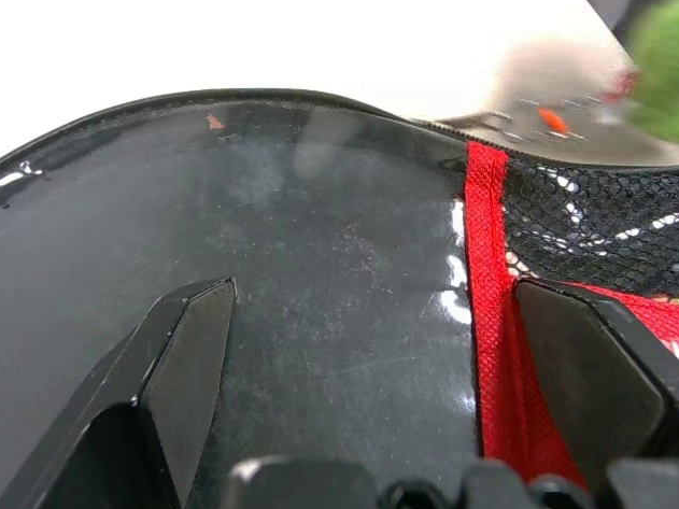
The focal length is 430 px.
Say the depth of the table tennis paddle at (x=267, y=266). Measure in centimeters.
11.2 cm
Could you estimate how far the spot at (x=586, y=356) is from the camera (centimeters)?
7.5 cm
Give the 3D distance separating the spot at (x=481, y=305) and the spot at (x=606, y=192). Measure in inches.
1.9 in
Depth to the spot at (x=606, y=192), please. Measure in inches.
4.5 in
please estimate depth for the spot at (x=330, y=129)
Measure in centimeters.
12.8 cm
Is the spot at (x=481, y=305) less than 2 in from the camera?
no
